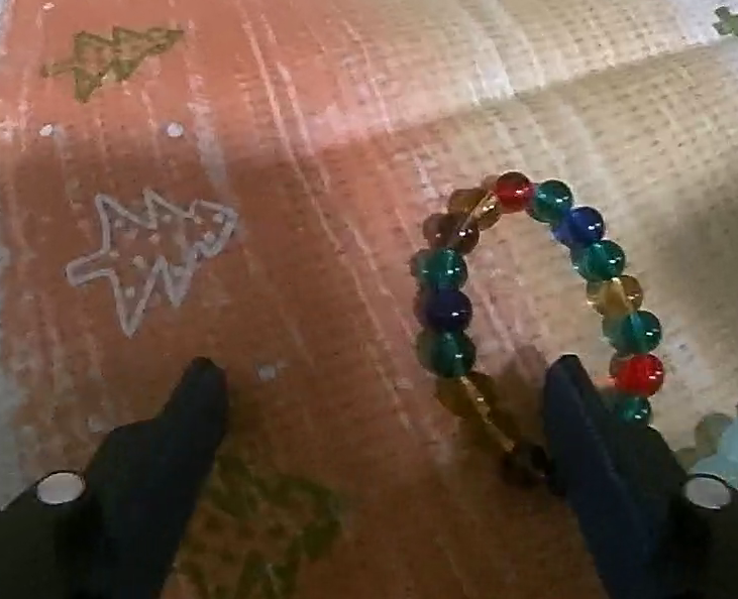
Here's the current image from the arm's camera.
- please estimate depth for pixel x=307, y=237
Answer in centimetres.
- about 13.9 centimetres
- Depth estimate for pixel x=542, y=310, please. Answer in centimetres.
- about 13.1 centimetres
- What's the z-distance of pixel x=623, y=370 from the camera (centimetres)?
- about 12.5 centimetres
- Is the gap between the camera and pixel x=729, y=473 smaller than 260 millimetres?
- yep
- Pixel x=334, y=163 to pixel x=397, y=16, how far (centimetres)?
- about 5.6 centimetres
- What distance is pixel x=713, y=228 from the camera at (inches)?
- about 5.4 inches
